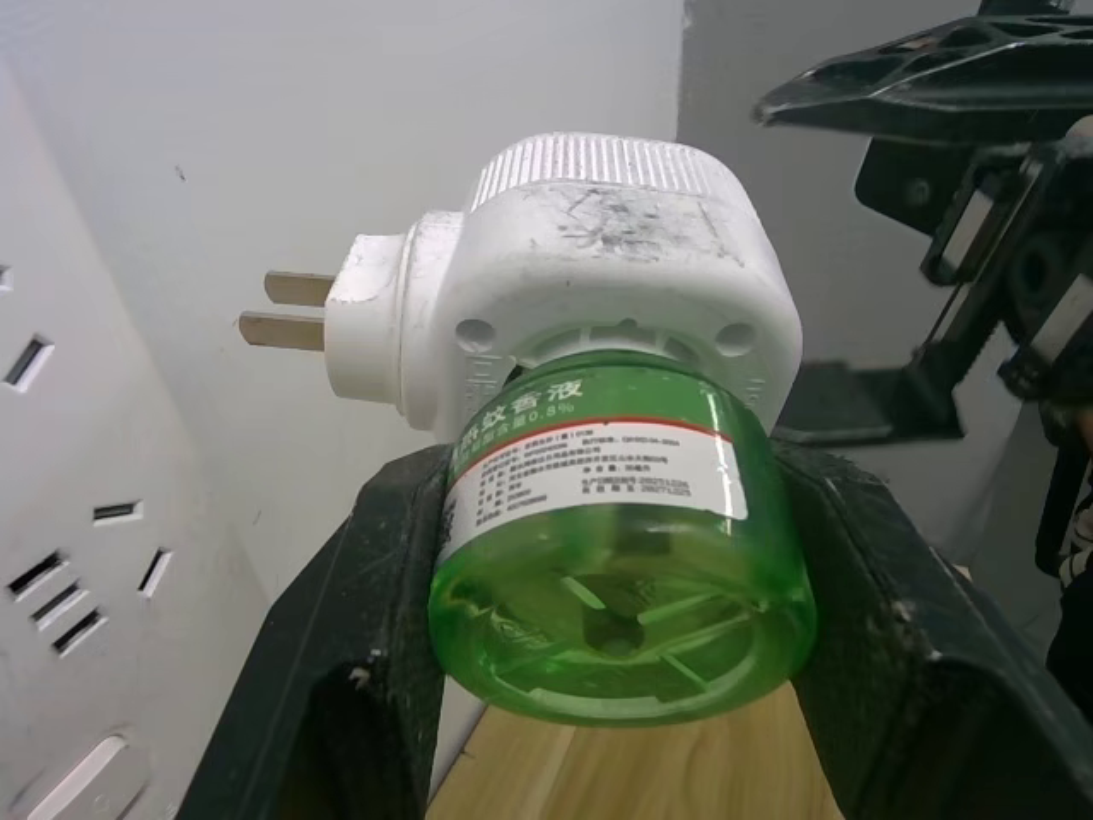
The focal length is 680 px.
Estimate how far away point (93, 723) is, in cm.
14.7
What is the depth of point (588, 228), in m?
0.09
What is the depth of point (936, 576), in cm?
6.1
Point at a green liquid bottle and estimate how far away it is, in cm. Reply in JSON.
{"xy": [620, 585], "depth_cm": 6.5}
